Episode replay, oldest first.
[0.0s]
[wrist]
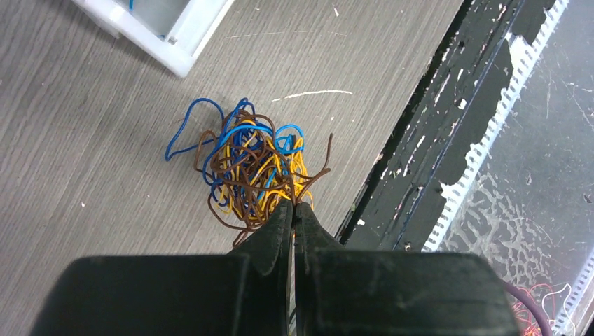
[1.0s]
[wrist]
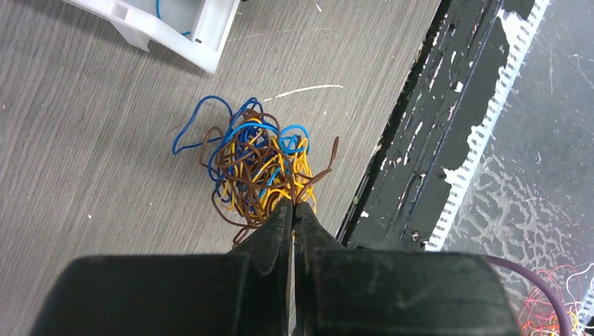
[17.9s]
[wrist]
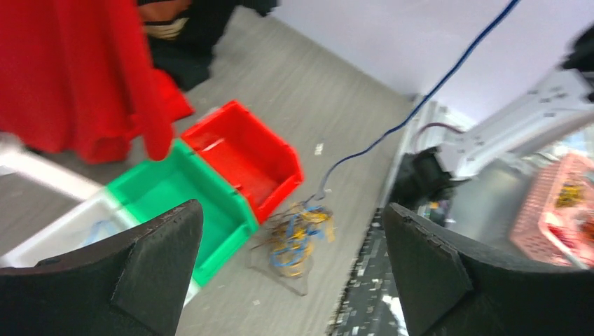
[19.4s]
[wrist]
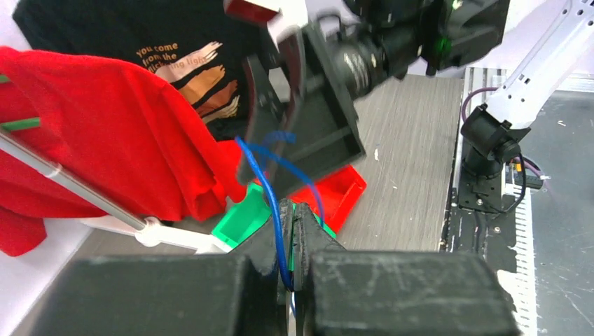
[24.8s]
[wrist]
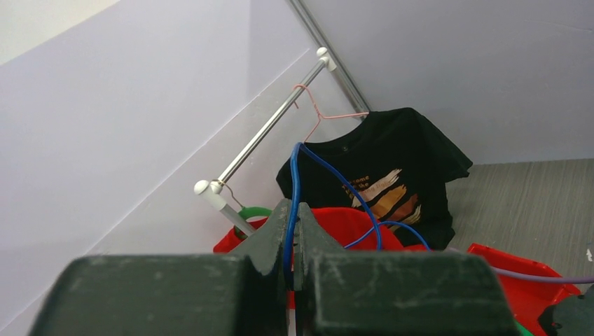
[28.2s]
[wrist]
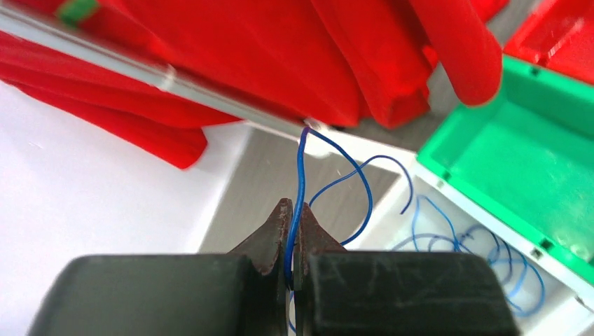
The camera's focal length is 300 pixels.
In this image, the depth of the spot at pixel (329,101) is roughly 304 millimeters.
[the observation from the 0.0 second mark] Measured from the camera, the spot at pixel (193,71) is 236 millimeters away.
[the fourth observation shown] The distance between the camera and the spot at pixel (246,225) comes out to 596 millimeters.
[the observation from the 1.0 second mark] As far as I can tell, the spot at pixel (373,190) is 322 millimeters from the camera.
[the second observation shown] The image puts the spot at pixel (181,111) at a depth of 247 millimeters.
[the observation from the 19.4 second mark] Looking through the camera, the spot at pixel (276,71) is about 303 millimeters away.
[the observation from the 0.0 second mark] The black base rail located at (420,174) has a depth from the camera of 339 millimeters.
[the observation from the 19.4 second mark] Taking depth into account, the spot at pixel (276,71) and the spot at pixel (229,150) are 426 millimeters apart.
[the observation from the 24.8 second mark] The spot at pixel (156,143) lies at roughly 696 millimeters from the camera.
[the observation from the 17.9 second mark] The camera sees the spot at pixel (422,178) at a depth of 510 millimeters.
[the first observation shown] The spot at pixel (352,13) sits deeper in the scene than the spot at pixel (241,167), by 77 millimeters.
